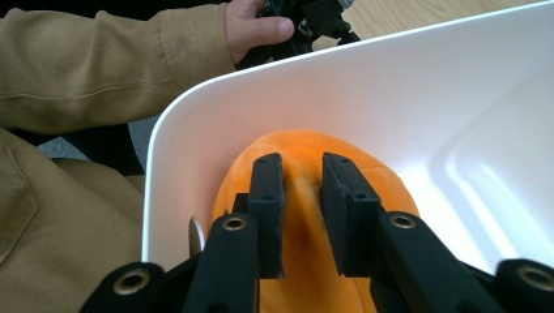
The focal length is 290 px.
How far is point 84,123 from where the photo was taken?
303 mm

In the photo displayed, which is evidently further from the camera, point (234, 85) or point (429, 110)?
point (429, 110)

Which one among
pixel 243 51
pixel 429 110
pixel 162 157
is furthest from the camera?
pixel 243 51

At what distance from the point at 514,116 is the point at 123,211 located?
34.0cm

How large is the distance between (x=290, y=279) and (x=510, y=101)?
0.21 metres

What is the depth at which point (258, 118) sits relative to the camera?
0.546ft

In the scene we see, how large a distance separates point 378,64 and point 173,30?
0.642 feet

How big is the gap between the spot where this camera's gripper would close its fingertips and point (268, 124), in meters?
0.07

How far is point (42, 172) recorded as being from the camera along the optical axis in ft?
0.83

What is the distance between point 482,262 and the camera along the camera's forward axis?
8.51 inches

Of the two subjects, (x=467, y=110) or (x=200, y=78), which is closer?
(x=467, y=110)

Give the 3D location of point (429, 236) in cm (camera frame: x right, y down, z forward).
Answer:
(3.4, 1.8, 6.3)

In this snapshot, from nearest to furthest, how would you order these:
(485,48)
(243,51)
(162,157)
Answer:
(162,157), (485,48), (243,51)

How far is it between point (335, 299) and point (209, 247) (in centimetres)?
5.2

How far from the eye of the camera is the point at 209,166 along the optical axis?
0.17m

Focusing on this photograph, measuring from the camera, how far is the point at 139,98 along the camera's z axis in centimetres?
29.3

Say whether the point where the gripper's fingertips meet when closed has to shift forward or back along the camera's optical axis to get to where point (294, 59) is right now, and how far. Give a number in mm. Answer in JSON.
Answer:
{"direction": "forward", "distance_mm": 27}

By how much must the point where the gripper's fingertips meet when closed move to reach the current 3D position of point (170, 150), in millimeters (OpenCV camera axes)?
(-60, -9, 24)

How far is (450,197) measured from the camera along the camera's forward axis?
9.63 inches

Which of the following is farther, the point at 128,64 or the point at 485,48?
the point at 128,64

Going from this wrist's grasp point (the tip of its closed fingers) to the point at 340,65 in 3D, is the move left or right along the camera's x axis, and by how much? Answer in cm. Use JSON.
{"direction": "right", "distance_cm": 2.5}

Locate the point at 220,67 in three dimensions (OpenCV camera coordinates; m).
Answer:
(-0.054, -0.085, 0.272)

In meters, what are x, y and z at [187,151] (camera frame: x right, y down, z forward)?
(-0.047, -0.002, 0.151)

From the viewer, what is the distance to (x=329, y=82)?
6.20 inches

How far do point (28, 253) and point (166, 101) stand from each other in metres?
0.17

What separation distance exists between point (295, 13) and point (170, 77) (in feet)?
0.44

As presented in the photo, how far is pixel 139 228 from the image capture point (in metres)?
0.27
